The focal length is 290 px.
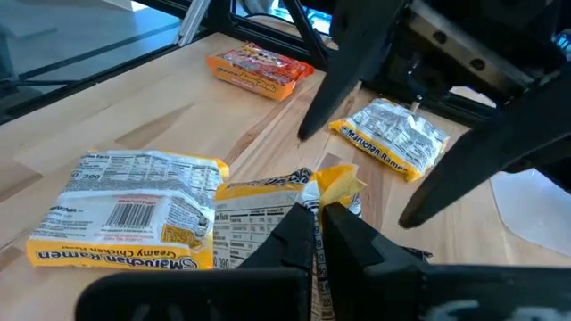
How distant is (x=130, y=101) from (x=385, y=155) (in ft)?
1.106

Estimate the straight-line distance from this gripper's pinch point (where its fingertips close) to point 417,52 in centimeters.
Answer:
10.1

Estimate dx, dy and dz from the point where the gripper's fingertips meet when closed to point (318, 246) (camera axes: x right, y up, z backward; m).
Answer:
(-0.002, -0.009, 0.017)

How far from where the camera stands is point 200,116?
14.95 inches

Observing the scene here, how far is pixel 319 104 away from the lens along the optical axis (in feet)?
0.359

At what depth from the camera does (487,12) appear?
0.384ft

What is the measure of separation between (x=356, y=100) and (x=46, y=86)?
43.4 centimetres

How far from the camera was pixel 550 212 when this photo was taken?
369mm

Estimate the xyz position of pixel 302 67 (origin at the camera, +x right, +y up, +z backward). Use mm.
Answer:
(18, 152, -472)

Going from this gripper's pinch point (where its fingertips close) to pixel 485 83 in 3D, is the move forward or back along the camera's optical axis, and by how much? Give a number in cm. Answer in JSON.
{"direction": "forward", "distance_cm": 2.2}

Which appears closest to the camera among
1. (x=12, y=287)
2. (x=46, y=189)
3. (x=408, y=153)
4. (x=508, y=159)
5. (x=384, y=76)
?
(x=508, y=159)

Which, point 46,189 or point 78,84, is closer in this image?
point 46,189

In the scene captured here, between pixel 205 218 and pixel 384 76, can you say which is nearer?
pixel 205 218

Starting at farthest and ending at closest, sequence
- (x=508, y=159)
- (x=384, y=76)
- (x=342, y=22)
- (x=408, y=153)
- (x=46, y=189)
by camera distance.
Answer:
(x=384, y=76) > (x=408, y=153) > (x=46, y=189) > (x=342, y=22) > (x=508, y=159)

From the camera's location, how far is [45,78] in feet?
1.182

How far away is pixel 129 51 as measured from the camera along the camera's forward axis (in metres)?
0.467

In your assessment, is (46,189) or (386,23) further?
(46,189)

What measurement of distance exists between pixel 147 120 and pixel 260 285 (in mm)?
366

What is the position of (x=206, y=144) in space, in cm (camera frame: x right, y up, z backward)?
(-10.1, 2.0, -34.4)

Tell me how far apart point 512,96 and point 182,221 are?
22.5cm

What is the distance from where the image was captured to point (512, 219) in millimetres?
348

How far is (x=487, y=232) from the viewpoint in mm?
327

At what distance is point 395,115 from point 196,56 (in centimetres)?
34.2

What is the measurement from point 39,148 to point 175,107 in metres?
0.148

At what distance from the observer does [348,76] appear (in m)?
0.112

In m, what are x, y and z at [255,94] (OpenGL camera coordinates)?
(-0.055, 0.102, -0.446)

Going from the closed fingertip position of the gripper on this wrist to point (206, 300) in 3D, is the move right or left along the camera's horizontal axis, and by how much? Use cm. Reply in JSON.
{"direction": "left", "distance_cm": 2.1}
